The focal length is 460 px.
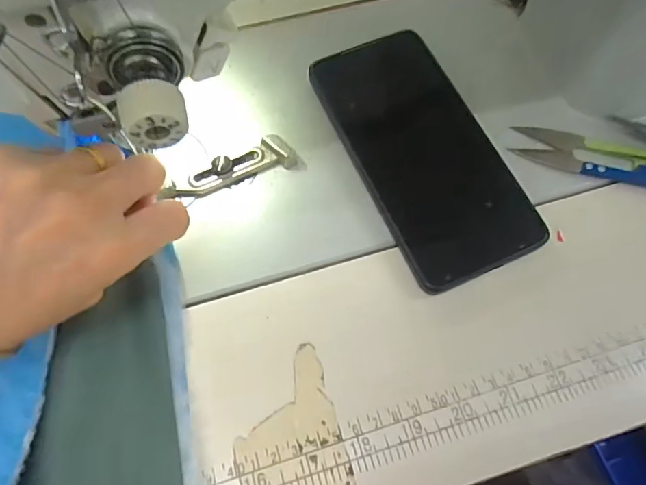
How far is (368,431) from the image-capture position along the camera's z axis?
0.739 ft

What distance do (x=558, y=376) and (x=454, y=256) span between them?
7.8cm

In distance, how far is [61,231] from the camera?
18.0 centimetres

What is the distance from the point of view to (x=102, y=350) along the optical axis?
0.747 feet

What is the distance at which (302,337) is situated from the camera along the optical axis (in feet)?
0.80

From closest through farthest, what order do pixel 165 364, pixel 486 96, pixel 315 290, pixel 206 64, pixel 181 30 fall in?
pixel 181 30 → pixel 206 64 → pixel 165 364 → pixel 315 290 → pixel 486 96

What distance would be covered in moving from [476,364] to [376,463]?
0.07 meters

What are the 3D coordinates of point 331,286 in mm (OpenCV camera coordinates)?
(5, 24, 251)

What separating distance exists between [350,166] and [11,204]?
0.17 meters

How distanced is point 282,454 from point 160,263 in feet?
0.38

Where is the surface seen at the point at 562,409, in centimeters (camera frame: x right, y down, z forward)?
(11.8, 8.2, 22.7)

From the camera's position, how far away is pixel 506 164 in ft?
0.87

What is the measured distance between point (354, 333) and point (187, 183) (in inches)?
5.00

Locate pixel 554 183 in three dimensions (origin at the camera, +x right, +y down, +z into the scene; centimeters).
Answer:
(13.6, -3.5, 27.0)

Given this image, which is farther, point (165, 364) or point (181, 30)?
point (165, 364)

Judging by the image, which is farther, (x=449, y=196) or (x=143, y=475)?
(x=449, y=196)

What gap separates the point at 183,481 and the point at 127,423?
3.7 cm

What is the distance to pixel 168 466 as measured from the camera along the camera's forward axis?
0.691ft

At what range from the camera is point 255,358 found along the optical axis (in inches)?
9.46

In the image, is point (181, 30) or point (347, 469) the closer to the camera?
point (181, 30)

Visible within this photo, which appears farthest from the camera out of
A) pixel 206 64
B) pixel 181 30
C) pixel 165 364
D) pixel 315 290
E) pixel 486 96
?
pixel 486 96

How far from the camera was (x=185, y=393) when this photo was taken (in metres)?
0.23

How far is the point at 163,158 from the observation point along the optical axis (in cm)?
27.0
